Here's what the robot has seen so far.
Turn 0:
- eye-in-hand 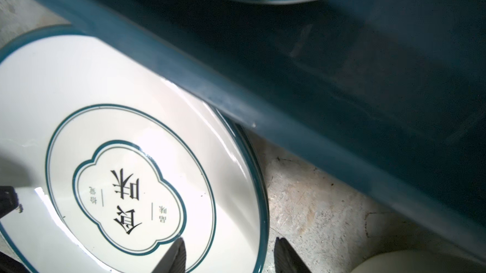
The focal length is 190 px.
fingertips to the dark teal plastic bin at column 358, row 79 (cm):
10.8
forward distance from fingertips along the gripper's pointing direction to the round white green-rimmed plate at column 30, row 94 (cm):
5.3
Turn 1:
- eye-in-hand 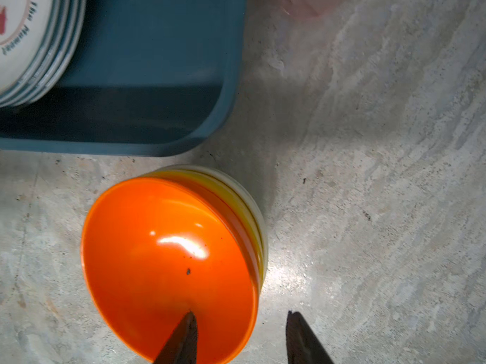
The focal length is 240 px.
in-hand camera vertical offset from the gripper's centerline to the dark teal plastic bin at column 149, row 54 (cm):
up by 9.3
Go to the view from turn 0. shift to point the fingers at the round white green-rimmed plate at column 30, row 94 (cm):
left by 12.1, up by 6.1
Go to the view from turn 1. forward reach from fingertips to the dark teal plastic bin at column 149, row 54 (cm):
17.7
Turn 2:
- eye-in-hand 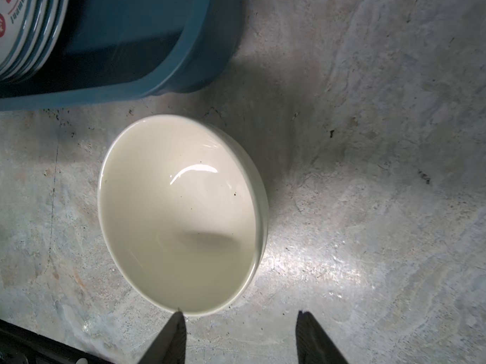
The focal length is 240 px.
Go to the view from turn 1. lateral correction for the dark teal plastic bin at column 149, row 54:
left
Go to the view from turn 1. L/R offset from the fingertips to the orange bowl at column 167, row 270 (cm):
left by 4.7
